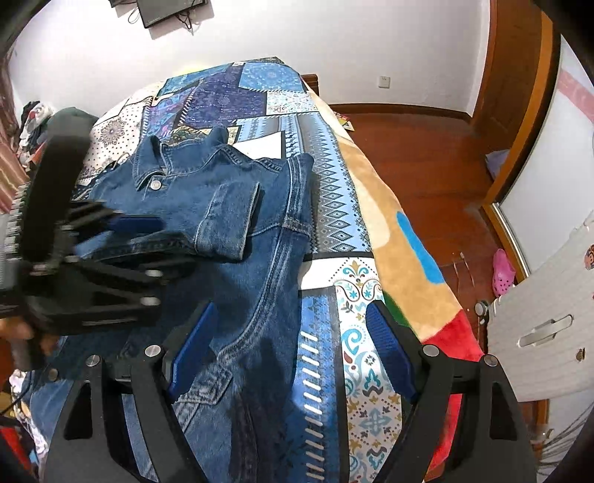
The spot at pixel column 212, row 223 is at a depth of 21 cm.
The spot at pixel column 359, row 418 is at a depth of 13 cm.
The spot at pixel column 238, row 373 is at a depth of 15 cm.
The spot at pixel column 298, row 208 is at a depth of 21 cm.
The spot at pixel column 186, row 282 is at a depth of 19 cm.
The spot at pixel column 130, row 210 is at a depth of 28 cm.
